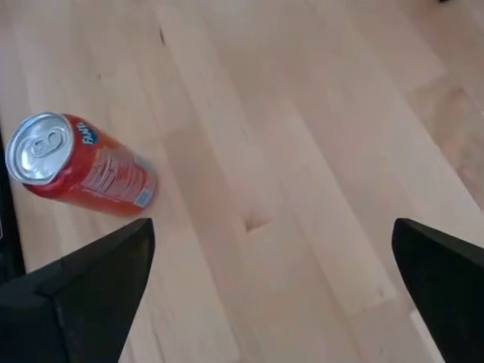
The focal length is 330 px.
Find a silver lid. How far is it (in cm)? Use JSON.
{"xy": [40, 144], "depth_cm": 22.9}
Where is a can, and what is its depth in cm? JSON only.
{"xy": [77, 167], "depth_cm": 22.9}
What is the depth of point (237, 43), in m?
0.362
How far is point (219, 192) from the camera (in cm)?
32.2
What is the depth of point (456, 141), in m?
0.290
